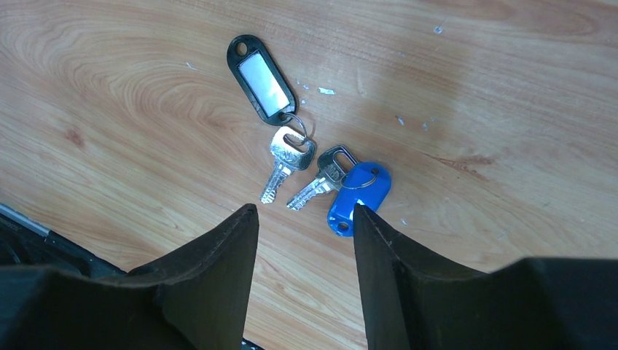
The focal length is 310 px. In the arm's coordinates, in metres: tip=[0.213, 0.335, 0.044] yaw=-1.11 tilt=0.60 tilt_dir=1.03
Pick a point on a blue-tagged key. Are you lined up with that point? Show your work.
Blue-tagged key: pixel (366, 189)
Going straight down, the gripper lands at: (313, 187)
Gap right in the picture ≈ 0.030 m
Gap up in the picture ≈ 0.005 m
Picture right, in the arm's axes = (cos(yaw), sin(yaw)) = (cos(-1.11), sin(-1.11)) = (0.445, -0.896)
Picture up, in the arm's axes = (-sin(yaw), cos(yaw)) = (0.896, 0.445)
Move = gap right · picture right + gap up · picture up = 0.030 · (0.445, -0.896) + 0.005 · (0.896, 0.445) = (0.018, -0.025) m
Goal = tip + move = (0.213, 0.335) + (0.018, -0.025) = (0.231, 0.310) m
Distance to move = √(0.018² + (-0.025)²) = 0.031 m
Lined up (within 0.02 m)? 0.031 ≥ 0.02, so no
